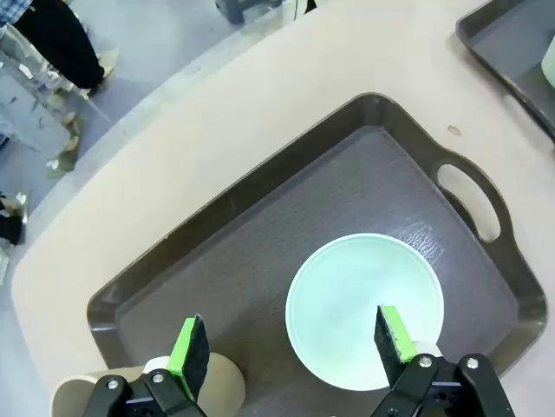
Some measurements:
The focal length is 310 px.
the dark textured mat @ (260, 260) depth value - 286 millimeters.
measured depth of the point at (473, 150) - 273 millimeters.
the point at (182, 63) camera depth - 1552 millimeters.
